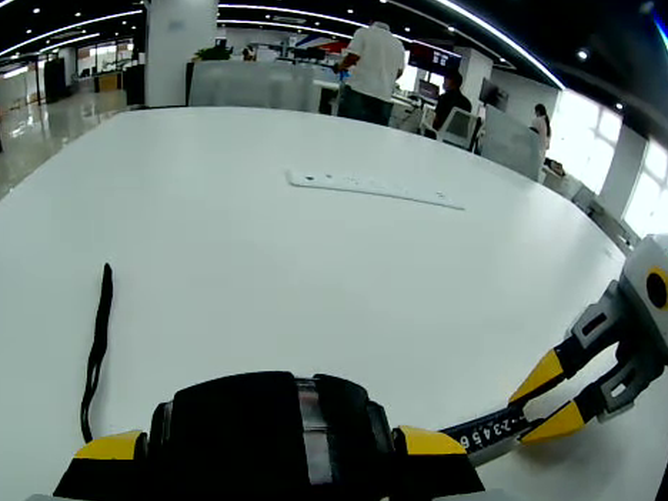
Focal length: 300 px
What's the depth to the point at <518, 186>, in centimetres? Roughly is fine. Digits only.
88
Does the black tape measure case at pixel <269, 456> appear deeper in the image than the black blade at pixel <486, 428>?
No.
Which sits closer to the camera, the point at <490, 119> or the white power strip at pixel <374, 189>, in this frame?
white power strip at pixel <374, 189>
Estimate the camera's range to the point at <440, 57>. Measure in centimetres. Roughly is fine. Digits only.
502
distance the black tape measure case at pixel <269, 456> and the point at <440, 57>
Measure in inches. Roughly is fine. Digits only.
267
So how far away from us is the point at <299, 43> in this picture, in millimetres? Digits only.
5069
